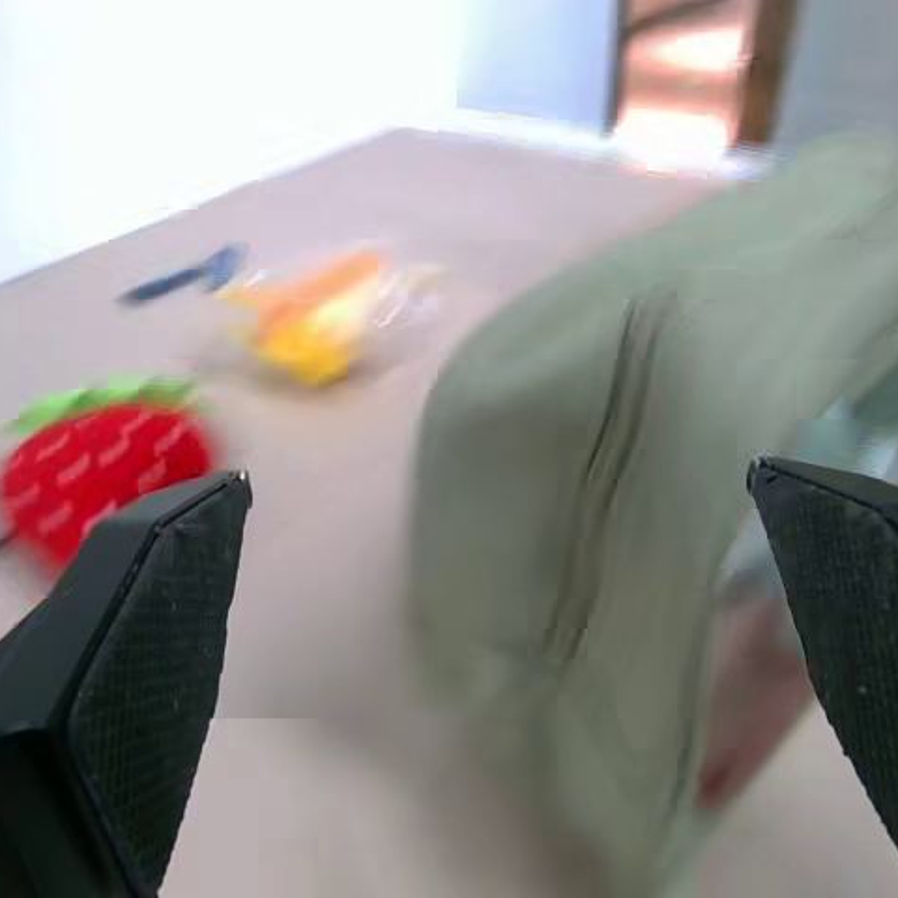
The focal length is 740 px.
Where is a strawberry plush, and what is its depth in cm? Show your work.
Position in the image: (94, 459)
Edge pixels: (9, 524), (186, 408)
Apparent span = sqrt((186 - 9)**2 + (524 - 408)**2) = 212 px
Actual span ~ 8.5 cm
Distance = focal length * actual span / apparent span = 740 * 8.5 / 212 = 29.7 cm
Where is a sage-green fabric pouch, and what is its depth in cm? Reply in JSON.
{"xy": [593, 429], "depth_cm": 15.0}
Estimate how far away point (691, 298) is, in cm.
14.5
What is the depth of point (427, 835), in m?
0.214
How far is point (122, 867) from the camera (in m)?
0.064
